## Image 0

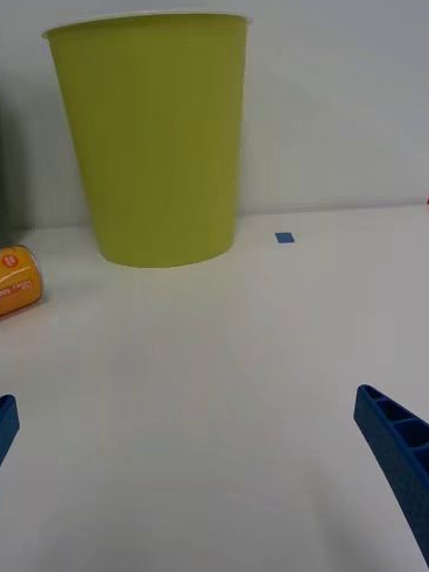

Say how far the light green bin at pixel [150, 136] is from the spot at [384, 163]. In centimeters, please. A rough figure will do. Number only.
36

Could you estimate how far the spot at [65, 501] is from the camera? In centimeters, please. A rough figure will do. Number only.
21

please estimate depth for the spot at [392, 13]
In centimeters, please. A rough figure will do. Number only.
54

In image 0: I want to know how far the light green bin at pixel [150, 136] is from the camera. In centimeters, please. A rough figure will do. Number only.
41

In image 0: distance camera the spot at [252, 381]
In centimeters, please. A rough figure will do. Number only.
29

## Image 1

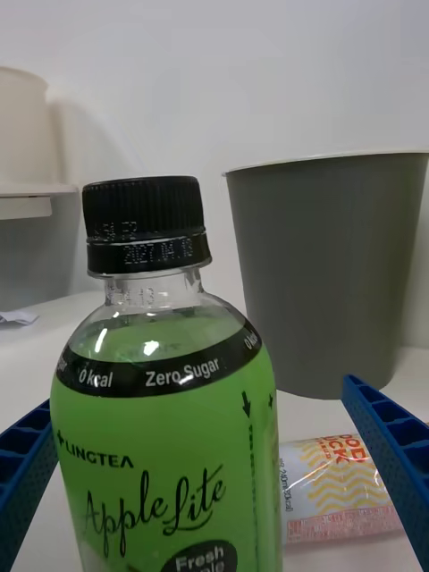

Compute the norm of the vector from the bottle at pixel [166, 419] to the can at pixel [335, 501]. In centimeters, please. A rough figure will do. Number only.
15

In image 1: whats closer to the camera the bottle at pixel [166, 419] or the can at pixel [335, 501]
bottle

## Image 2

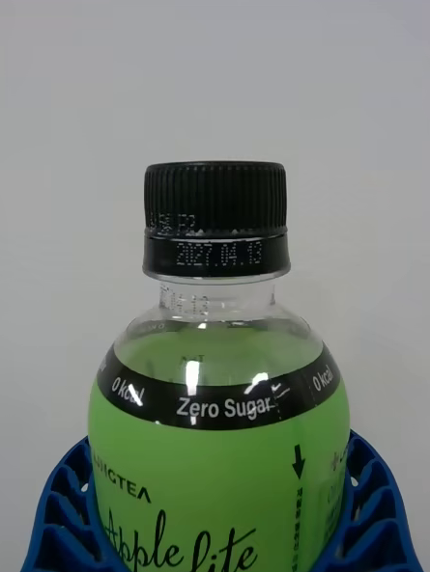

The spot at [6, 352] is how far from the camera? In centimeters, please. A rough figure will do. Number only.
24

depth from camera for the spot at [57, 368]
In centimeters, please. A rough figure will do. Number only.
23

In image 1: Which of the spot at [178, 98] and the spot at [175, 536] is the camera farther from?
spot at [178, 98]

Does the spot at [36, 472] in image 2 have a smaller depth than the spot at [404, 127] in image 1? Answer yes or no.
yes

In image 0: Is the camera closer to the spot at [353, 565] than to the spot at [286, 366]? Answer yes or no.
yes

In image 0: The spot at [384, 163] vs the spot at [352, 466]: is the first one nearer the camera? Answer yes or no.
no

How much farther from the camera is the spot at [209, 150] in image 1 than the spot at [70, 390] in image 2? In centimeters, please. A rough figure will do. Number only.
34

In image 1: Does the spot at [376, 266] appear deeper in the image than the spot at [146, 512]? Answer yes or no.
yes

